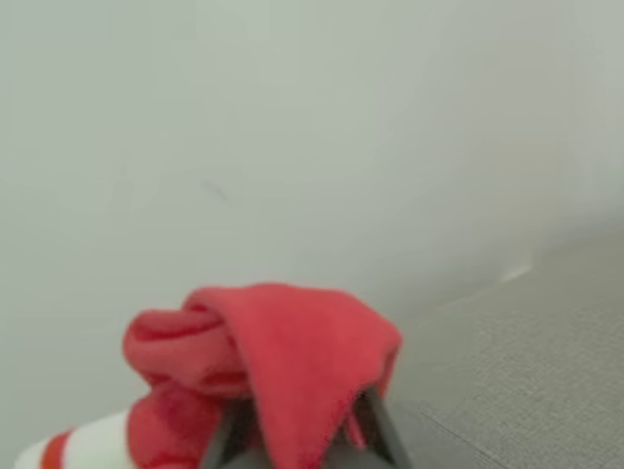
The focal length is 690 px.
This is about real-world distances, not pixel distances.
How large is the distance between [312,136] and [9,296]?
0.386 meters

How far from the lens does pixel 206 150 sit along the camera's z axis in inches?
29.26

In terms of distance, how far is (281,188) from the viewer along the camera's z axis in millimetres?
823

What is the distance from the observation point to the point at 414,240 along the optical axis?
1008mm

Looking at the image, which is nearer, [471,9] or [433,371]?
[433,371]

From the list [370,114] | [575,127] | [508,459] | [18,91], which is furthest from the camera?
[575,127]

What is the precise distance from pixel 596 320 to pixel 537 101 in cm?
51.6

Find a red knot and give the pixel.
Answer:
(267, 347)

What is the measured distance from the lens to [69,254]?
678 millimetres

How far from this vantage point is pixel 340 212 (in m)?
0.894

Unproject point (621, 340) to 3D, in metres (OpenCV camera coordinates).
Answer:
(0.282, 0.097, 0.623)

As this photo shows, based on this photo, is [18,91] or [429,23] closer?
[18,91]

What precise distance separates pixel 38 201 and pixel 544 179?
2.727 feet

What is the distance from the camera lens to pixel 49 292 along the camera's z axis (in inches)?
26.58

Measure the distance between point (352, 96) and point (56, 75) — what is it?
0.357 metres

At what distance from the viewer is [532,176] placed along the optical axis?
1.141 meters

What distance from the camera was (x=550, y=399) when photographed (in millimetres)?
562

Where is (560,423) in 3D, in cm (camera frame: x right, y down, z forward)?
(19.8, 15.0, 53.8)
